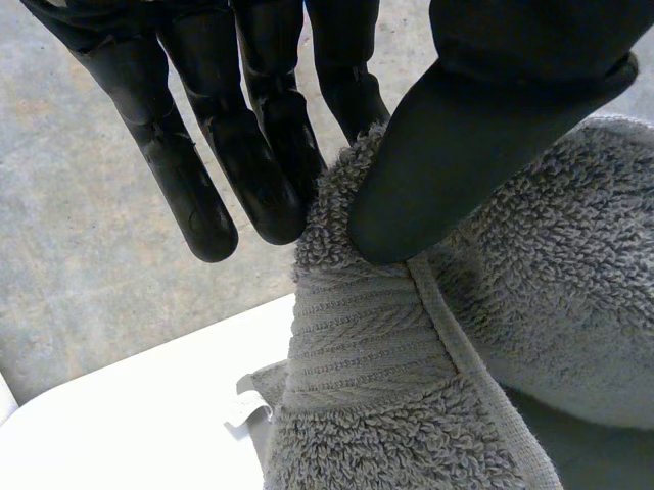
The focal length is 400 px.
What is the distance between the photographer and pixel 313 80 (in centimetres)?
69.5

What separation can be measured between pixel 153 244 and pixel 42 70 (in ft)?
0.970

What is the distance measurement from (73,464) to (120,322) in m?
0.300

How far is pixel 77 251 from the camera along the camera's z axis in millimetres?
622

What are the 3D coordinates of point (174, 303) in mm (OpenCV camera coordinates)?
(-258, 93, 672)

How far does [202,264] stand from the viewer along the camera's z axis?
2.225ft

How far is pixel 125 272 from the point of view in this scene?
0.645m

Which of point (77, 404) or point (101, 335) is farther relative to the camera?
point (101, 335)

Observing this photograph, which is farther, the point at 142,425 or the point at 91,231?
the point at 91,231

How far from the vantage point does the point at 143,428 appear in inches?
16.43

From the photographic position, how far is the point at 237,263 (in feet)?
2.279

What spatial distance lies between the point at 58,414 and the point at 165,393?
15.8cm

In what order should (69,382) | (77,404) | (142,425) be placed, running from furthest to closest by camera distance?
(69,382), (77,404), (142,425)

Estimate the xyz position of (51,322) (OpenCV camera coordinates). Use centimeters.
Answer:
(-43.3, 11.6, 62.3)

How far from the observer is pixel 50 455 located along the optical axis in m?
0.414

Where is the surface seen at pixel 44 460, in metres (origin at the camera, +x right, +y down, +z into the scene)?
(-0.290, 0.218, 0.408)

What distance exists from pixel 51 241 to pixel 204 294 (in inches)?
9.60

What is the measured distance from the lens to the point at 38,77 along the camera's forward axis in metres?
0.582

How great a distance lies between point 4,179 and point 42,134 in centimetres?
8.5

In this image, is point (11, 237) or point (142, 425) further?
point (11, 237)

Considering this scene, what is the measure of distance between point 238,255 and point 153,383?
247mm

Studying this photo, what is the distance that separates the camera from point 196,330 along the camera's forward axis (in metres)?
0.686

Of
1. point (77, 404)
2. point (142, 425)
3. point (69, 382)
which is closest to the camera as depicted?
point (142, 425)
